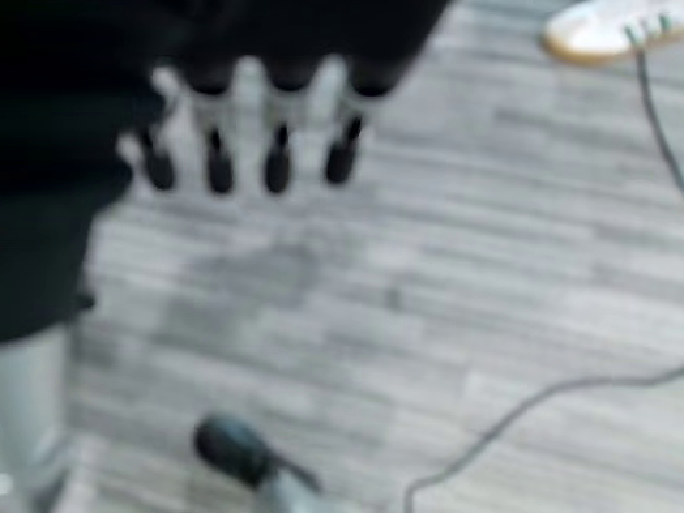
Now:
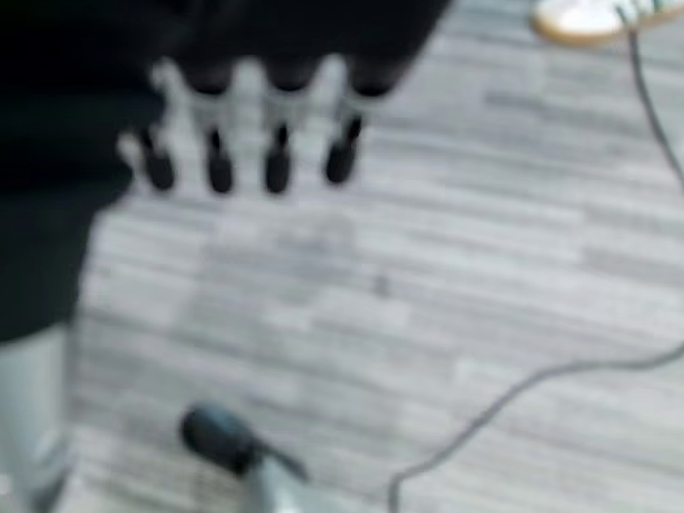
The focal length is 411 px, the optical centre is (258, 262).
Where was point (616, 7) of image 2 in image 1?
[625, 28]
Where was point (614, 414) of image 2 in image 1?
[621, 429]
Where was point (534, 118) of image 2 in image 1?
[543, 135]
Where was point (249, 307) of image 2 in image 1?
[262, 319]
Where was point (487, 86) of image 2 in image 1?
[497, 104]
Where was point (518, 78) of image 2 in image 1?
[528, 96]
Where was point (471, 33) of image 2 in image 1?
[482, 50]
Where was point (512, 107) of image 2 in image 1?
[522, 124]
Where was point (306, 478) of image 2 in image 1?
[319, 490]
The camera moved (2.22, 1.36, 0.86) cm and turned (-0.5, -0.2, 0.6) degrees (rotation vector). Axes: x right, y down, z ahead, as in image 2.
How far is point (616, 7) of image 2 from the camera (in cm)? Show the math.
Same point in image 1: (625, 28)
Lens distortion: small
With the camera's turn undone = (625, 28) rotated by (0.5, 0.2, -0.6) degrees = (627, 19)
Parallax in y = 19 − 7 = 12 px
Pixels from centre = 19 − 262 = -243 px
Depth = (focal length × move down − pixels from centre × move ahead) / parallax = (411 × 1.36 − (-243) × 0.86) / 12 = (558.96 − (-208.98)) / 12 = 767.94 / 12 = 64.0 cm
